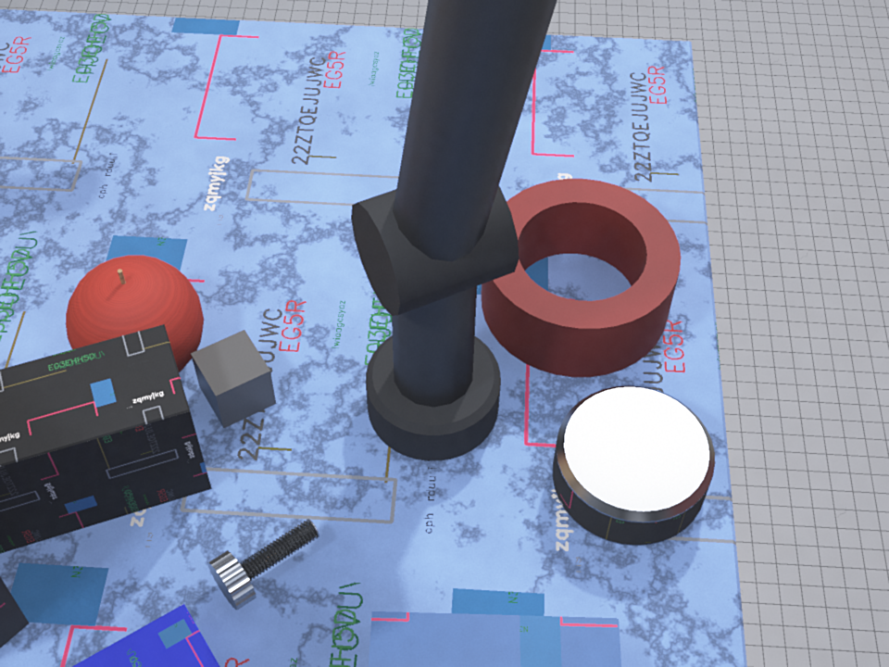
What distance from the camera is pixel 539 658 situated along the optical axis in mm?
601

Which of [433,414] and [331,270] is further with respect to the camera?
[331,270]

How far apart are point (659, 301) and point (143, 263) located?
29.1cm

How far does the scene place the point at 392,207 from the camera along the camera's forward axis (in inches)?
22.75

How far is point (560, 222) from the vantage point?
2.523 feet

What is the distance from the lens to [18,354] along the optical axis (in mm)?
743

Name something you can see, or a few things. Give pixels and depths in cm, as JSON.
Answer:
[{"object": "can", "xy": [632, 465], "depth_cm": 66.1}]

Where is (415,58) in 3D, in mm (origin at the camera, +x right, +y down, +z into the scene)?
(-21, -198, 903)

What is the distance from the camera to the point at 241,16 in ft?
6.44

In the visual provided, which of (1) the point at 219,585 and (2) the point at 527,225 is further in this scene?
(2) the point at 527,225

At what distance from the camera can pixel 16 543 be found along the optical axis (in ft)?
2.17

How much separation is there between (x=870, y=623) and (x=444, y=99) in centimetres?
109.3

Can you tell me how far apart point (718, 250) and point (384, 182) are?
0.95 metres

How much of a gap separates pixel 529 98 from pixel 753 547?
2.418ft

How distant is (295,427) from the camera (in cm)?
71.4

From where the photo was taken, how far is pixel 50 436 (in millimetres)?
616

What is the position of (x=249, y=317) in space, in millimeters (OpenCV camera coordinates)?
(-119, -10, 761)

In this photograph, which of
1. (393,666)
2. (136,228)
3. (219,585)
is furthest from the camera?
(136,228)
